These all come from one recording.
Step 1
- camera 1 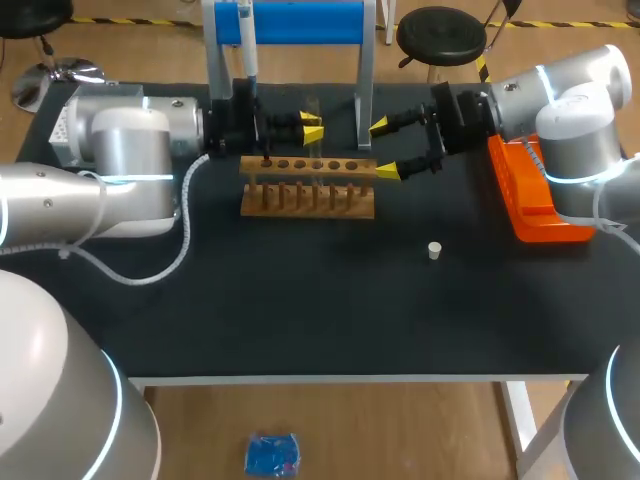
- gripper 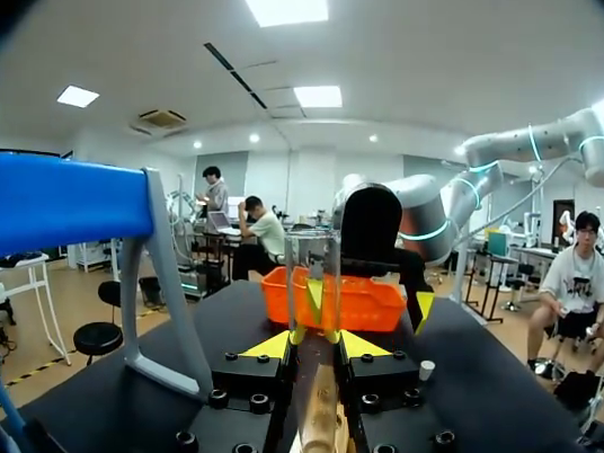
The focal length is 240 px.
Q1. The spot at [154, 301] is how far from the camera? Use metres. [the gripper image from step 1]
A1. 2.07m.

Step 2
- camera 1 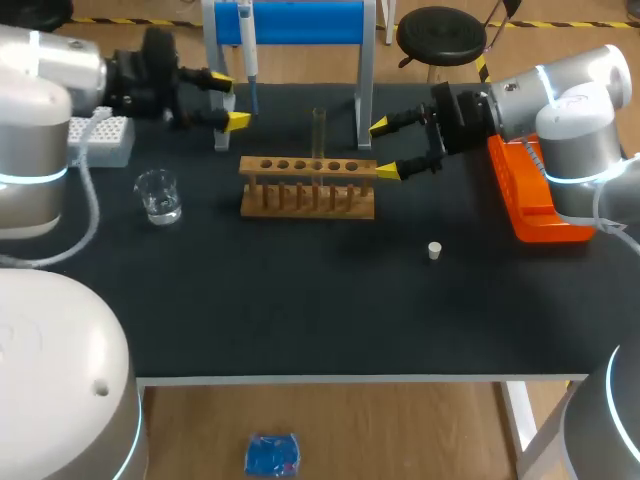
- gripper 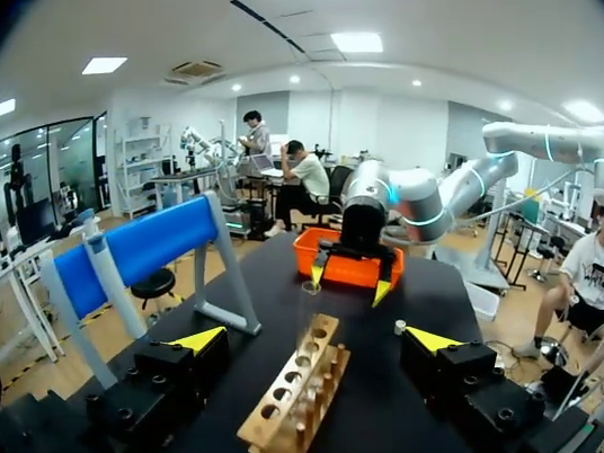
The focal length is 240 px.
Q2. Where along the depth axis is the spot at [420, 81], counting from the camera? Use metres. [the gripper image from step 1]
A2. 2.16m.

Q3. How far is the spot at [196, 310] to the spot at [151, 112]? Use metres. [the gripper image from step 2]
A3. 5.00m.

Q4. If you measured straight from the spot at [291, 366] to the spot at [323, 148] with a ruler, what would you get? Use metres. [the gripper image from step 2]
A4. 5.53m.

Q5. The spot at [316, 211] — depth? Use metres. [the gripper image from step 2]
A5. 2.65m.

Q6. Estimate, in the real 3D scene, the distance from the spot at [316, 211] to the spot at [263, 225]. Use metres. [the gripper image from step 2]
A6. 0.73m.

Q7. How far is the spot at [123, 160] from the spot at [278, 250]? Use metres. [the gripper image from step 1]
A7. 4.01m.

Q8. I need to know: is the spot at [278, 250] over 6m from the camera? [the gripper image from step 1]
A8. No.

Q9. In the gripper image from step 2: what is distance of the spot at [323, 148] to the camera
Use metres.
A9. 5.39m.

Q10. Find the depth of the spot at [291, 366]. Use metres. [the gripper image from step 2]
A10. 0.27m.

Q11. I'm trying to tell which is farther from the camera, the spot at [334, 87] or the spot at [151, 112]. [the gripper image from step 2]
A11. The spot at [334, 87].

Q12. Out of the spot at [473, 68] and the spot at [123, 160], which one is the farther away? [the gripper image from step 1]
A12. The spot at [123, 160].

